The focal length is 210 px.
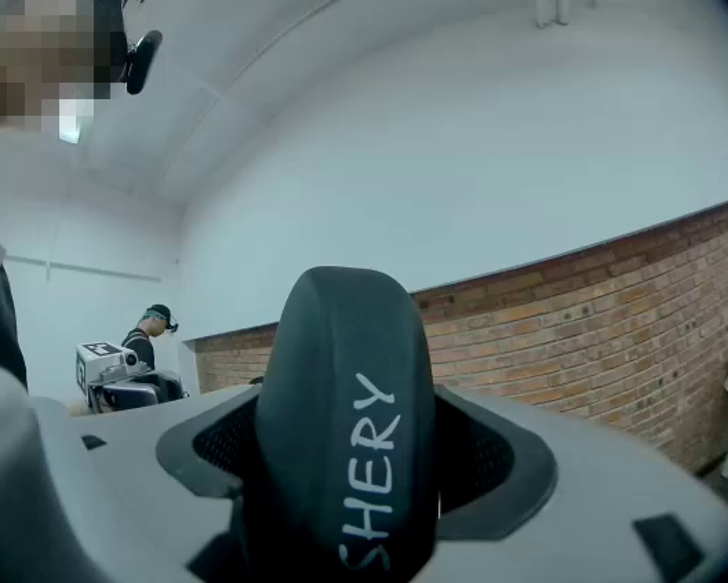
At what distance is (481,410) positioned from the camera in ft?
0.247

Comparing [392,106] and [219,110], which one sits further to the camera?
[219,110]

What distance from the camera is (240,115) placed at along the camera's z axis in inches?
48.54

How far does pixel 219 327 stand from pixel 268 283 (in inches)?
25.70

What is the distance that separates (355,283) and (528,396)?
99.2 cm

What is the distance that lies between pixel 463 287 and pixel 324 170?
36.37 inches

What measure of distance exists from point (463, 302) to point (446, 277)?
180 millimetres

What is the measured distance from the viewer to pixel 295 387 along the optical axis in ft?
0.231

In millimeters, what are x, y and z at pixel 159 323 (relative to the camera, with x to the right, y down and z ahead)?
(-1505, 245, 1129)

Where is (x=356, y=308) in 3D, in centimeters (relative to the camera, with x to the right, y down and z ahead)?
(-0.3, 0.7, 9.0)

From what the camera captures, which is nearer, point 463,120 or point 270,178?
point 463,120

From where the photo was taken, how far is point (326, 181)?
3.342 feet

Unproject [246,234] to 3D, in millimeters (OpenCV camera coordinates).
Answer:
(-816, -395, 1290)

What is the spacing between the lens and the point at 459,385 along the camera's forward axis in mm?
812

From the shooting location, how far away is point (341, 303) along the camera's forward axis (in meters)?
0.089

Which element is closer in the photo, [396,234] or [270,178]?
[396,234]

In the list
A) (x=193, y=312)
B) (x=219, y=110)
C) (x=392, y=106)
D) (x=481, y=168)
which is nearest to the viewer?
(x=481, y=168)

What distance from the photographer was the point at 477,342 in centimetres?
80.2

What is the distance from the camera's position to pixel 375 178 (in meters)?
0.895

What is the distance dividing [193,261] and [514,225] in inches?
97.01

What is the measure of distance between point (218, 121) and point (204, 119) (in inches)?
4.91

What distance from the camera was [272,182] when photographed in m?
1.219

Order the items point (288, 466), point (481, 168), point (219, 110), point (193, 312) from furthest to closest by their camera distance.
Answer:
point (193, 312) → point (219, 110) → point (481, 168) → point (288, 466)
